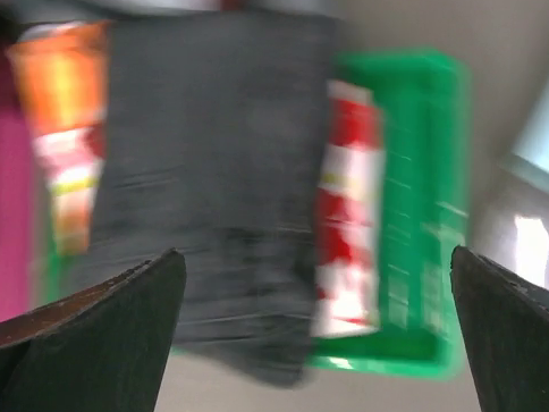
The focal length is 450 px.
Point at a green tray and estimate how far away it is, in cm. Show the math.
Position in the image: (417, 86)
Edges: (387, 373), (415, 51)
Span in pixels = √((415 - 387)² + (373 - 51)²) = 323 px
Physical span ≈ 24.7 cm
Depth = focal length · physical span / span in pixels = 450 · 24.7 / 323 = 34.4 cm
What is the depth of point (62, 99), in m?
0.363
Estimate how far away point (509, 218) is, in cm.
37.7
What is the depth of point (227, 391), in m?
0.420
